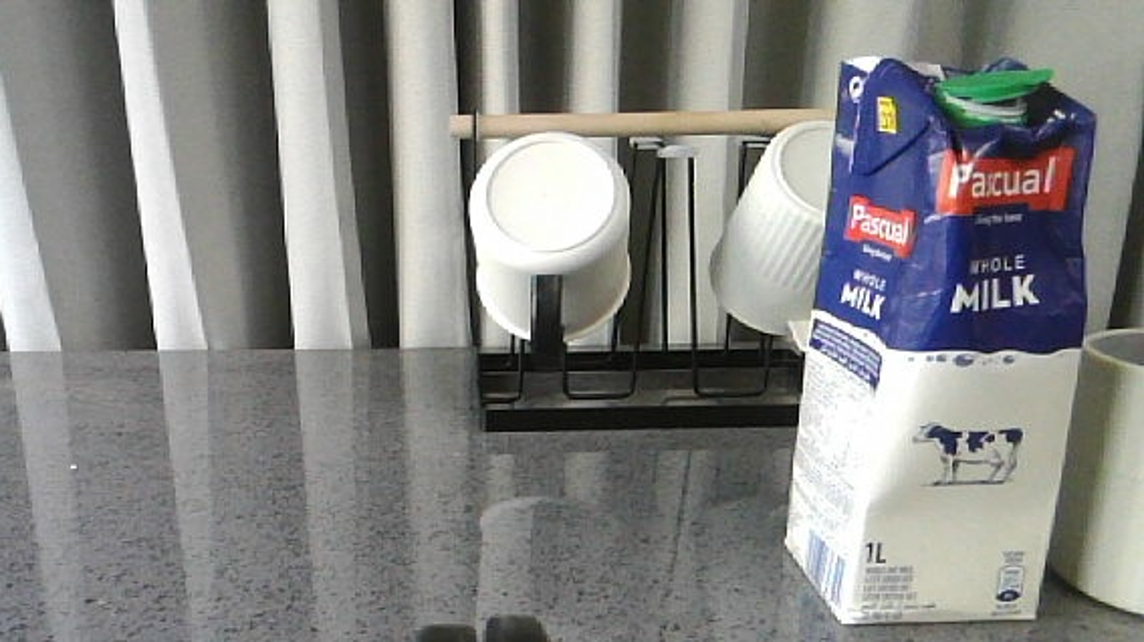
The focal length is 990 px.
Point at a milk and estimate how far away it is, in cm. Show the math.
Location: (941, 344)
Edge pixels: (911, 619), (978, 70)
Span in pixels = √((978 − 911)² + (619 − 70)²) = 553 px
Physical span ≈ 19.2 cm
Distance from the camera = focal length × physical span / span in pixels = 990 × 19.2 / 553 = 34.4 cm
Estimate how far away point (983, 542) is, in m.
0.359
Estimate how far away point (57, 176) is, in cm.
73.9
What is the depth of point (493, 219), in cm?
52.6
